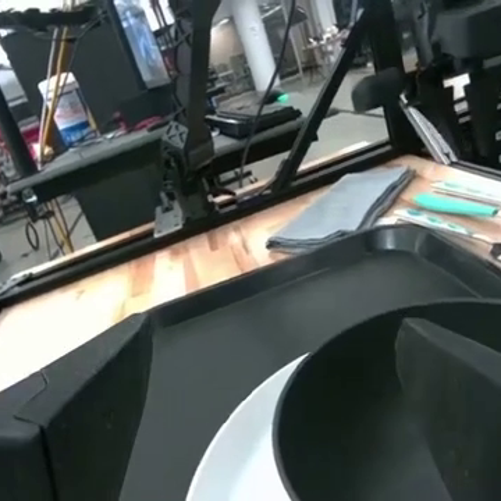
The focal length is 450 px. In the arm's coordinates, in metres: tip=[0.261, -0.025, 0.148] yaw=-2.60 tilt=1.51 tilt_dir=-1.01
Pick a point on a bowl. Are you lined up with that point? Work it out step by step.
Bowl: at (341, 418)
Spot straight below the gripper: below the picture
Gap right in the picture ≈ 0.007 m
Gap up in the picture ≈ 0.095 m
Picture right, in the arm's axes = (cos(yaw), sin(yaw)) = (cos(-2.60), sin(-2.60)) = (-0.857, -0.516)
Picture up, in the arm's axes = (-sin(yaw), cos(yaw)) = (0.516, -0.857)
Move = gap right × picture right + gap up × picture up = 0.007 × (-0.857, -0.516) + 0.095 × (0.516, -0.857) = (0.043, -0.085) m
Target = tip + move = (0.261, -0.025) + (0.043, -0.085) = (0.304, -0.110) m
Distance to move = √(0.043² + (-0.085)²) = 0.095 m
Lined up (within 0.02 m)? 0.095 ≥ 0.02, so no
